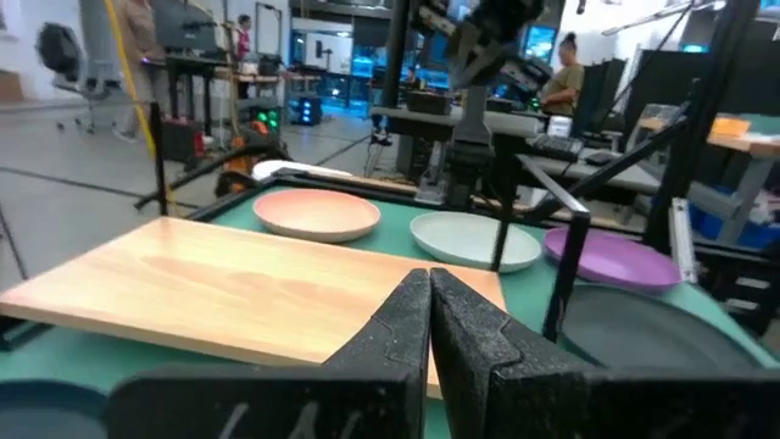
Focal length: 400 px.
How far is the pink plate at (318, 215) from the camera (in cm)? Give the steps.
Real span ≈ 18.6 cm
Edge pixels: (253, 209), (378, 221)
Span in pixels = √((378 - 253)² + (221 - 209)²) = 126 px
Depth = focal length × real span / span in pixels = 400 × 18.6 / 126 = 59.0 cm
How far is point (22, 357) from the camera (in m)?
0.29
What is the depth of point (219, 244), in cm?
41.3
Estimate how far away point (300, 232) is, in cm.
52.6
